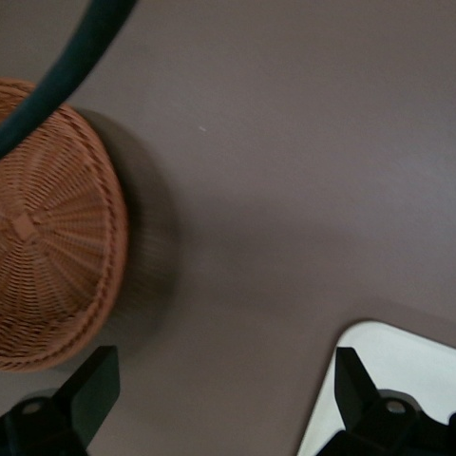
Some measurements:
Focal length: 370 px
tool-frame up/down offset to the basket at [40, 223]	2.3 cm up
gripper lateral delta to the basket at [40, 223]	22.1 cm to the left
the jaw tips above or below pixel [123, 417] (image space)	above
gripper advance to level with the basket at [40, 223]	24.1 cm
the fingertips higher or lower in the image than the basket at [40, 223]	lower
